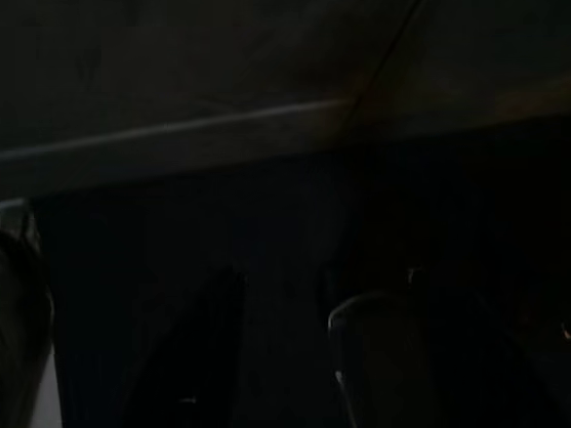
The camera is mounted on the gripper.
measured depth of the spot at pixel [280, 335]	62.7 cm
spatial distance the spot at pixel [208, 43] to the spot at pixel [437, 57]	14.5 cm
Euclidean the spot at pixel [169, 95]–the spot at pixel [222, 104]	4.8 cm
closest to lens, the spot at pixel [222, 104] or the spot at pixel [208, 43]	the spot at pixel [208, 43]
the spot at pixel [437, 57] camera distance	25.1 cm
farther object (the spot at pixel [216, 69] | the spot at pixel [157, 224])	the spot at pixel [157, 224]
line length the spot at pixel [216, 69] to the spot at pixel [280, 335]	48.5 cm
